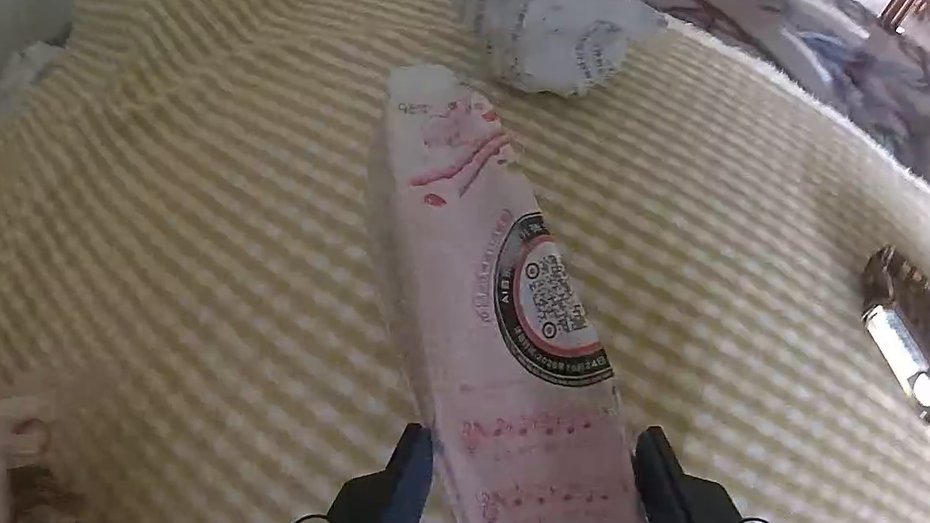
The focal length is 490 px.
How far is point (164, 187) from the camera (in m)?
0.135
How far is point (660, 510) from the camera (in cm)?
9.0
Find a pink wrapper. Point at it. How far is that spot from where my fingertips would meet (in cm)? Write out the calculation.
Where the fingertips would meet: pixel (536, 454), depth ≈ 12.9 cm
Pink wrapper: pixel (511, 376), depth ≈ 10.2 cm
Forward = object depth - fingertip depth = 10.2 - 12.9 = -2.7 cm
Right of the fingertips ≈ -0.5 cm
Down from the fingertips ≈ -2.5 cm
Total distance = √(forward² + right² + down²) = √((-2.7)² + (-0.5)² + (-2.5)²) = 3.7 cm
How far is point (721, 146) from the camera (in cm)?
18.2
